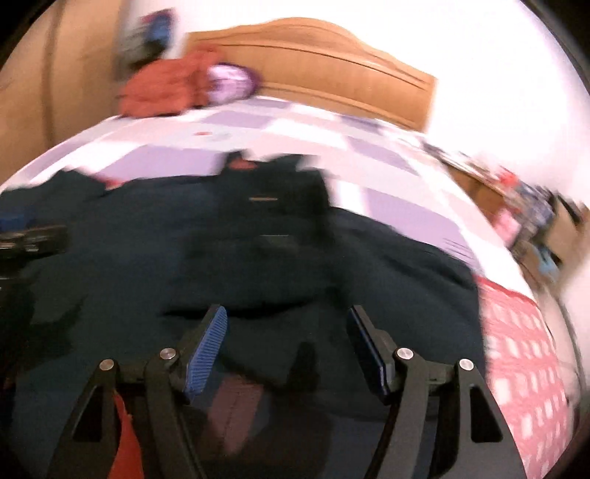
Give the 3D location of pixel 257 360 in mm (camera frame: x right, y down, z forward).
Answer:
(-25, 86, 157)

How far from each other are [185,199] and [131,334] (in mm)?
205

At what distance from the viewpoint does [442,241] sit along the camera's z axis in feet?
1.35

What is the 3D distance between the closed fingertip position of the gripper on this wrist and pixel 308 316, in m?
0.06

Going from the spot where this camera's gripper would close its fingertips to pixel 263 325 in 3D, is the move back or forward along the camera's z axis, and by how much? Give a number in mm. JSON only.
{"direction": "forward", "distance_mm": 49}

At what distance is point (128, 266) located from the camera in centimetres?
19.5

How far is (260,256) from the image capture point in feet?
0.72

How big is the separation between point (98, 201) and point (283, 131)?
702 millimetres

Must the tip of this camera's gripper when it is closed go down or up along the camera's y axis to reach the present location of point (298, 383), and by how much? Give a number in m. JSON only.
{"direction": "down", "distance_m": 0.064}

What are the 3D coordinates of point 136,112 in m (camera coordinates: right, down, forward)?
(-0.809, -0.721, 0.820)

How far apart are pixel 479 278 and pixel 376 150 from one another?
70.7 cm

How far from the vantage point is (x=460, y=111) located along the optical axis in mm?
1166

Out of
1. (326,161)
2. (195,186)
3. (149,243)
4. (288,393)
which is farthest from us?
(326,161)

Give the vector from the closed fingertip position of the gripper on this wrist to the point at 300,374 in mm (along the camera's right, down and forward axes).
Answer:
(7, 58, 23)

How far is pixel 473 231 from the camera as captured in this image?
52.0 centimetres

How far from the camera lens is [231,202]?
29.9 centimetres

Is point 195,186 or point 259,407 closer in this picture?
point 259,407

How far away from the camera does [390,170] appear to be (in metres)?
0.69

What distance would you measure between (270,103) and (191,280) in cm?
149.1

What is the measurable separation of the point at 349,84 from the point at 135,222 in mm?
1721

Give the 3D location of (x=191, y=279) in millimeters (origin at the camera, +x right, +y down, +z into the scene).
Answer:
(-92, 28, 196)

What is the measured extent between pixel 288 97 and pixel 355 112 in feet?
1.72

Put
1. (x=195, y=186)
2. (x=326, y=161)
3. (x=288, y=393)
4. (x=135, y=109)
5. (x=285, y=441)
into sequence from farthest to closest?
(x=135, y=109), (x=326, y=161), (x=195, y=186), (x=288, y=393), (x=285, y=441)

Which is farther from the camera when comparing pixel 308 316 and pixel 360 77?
pixel 360 77

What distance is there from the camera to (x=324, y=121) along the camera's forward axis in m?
1.12

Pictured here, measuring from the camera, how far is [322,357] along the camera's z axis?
0.16m

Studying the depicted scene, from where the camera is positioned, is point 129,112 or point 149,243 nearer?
point 149,243
